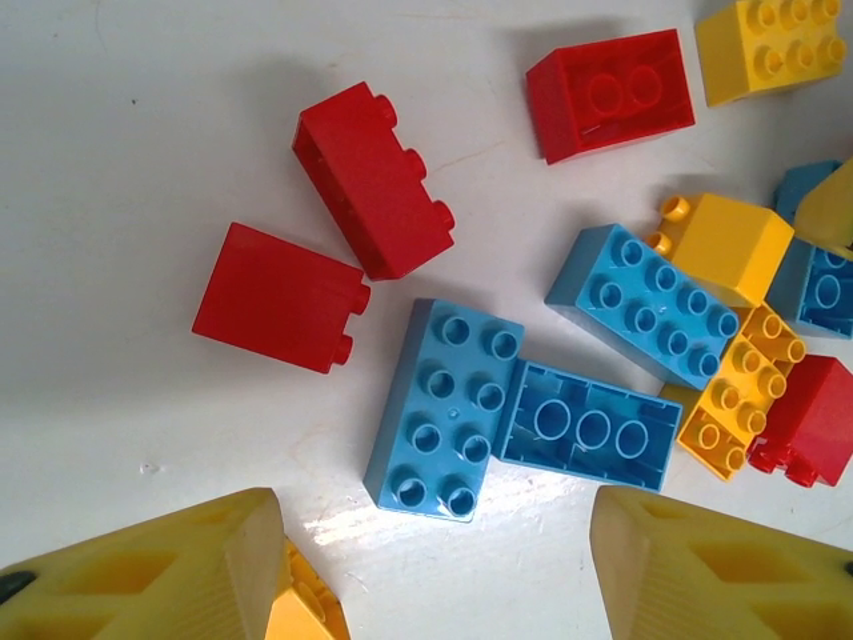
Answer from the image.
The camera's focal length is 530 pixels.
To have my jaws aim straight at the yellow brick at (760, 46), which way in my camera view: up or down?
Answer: Up.
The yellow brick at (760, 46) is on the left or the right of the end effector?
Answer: Right.
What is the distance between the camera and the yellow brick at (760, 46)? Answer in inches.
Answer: 7.4 inches.
